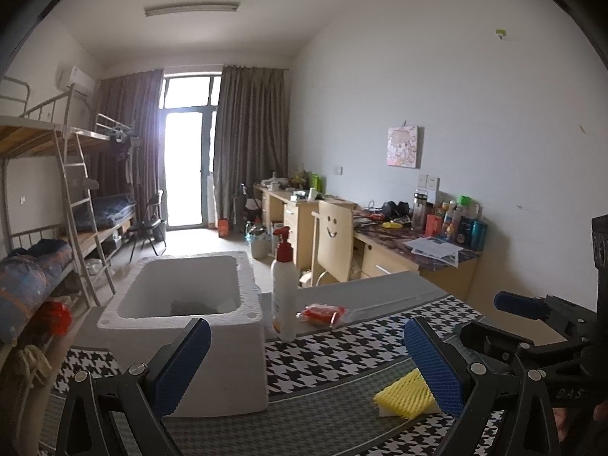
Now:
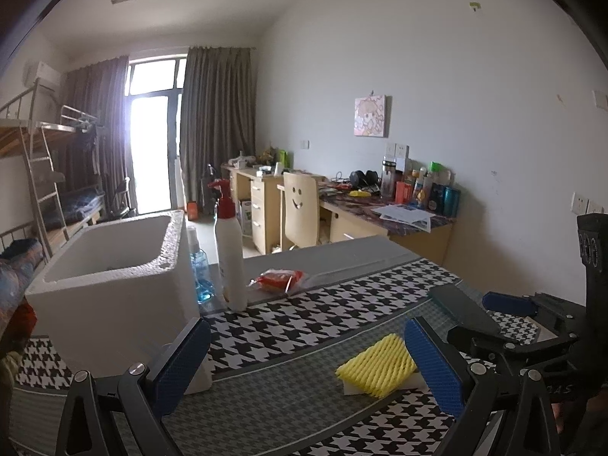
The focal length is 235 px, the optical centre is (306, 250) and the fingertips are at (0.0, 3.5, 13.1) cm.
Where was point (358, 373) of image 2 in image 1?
[392, 399]
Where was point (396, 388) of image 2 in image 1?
[422, 412]
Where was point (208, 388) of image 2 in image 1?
[264, 409]
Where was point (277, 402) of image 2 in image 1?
[324, 421]
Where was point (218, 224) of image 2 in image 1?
[278, 266]
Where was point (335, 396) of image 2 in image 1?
[371, 418]
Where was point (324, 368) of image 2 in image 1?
[364, 394]
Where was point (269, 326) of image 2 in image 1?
[316, 356]
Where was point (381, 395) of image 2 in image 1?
[410, 417]
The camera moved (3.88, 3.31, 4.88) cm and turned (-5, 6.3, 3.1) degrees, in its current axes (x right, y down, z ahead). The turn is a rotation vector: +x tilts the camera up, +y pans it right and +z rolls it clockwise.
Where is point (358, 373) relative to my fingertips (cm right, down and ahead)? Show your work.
In image 1: (392, 399)
Lens distortion: too large to triangulate
Depth by eye ≈ 23.2 cm
Right of the camera ≈ 5.8 cm
Down from the camera ≈ 13.8 cm
Offset = (right, down, depth) − fingertips = (5.8, 13.8, 23.2) − (0.0, 3.5, 13.1) = (5.8, 10.3, 10.1) cm
If I closed now, would that point be between the fingertips? no
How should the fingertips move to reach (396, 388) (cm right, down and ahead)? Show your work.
In image 1: (422, 412)
Lens distortion: too large to triangulate
Depth by eye ≈ 22.6 cm
Right of the camera ≈ 10.5 cm
Down from the camera ≈ 16.2 cm
Offset = (right, down, depth) − fingertips = (10.5, 16.2, 22.6) − (0.0, 3.5, 13.1) = (10.5, 12.7, 9.5) cm
If I closed now, would that point be between the fingertips? no
